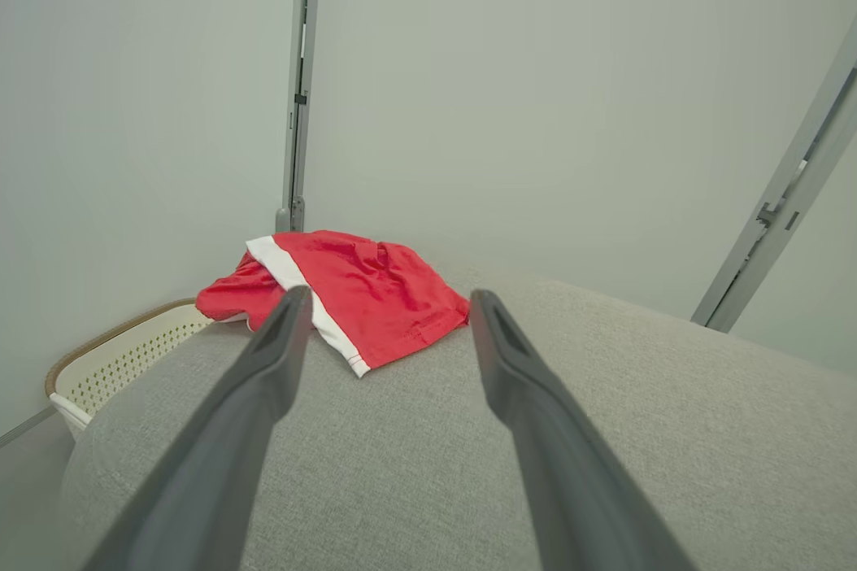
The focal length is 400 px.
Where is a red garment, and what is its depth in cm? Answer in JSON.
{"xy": [388, 307], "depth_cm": 38.2}
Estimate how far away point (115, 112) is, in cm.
53.3
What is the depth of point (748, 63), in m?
0.63
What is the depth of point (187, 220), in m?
0.71
